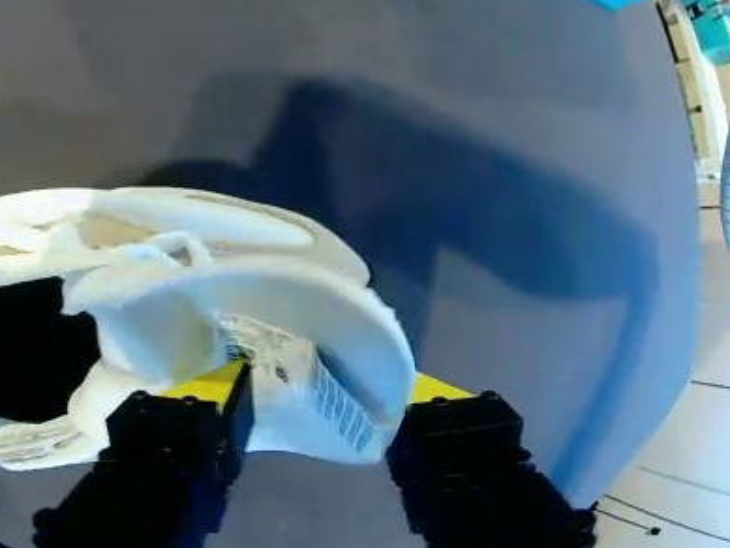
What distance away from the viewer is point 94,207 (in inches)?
4.26

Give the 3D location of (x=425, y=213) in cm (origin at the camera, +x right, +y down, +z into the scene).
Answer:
(3.5, -3.5, 22.5)

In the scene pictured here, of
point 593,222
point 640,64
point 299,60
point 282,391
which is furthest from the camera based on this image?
point 640,64

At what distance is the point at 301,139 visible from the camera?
7.33 inches

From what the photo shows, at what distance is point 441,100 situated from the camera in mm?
226

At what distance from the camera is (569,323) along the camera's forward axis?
1.017 feet

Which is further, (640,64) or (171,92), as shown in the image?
(640,64)

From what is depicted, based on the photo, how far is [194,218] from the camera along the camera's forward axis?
123 mm

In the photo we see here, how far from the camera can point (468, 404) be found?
9.7cm

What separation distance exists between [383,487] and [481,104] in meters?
0.260

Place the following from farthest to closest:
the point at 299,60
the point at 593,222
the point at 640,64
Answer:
the point at 640,64 > the point at 593,222 > the point at 299,60

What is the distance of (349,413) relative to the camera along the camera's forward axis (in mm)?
112

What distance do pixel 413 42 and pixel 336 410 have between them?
212 mm

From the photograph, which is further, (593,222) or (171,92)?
(593,222)

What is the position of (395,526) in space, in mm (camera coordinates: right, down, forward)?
(27, 183, 243)

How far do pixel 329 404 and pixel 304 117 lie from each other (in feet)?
0.461

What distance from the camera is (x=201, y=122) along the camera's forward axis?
0.162 m

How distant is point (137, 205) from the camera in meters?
0.112

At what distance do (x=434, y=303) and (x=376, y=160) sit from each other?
3.55 inches

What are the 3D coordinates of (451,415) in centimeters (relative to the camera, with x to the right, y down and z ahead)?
(2.2, 3.6, 9.3)

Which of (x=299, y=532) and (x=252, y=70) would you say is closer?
(x=252, y=70)

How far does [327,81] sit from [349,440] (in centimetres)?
17.0

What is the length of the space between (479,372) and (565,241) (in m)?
0.131
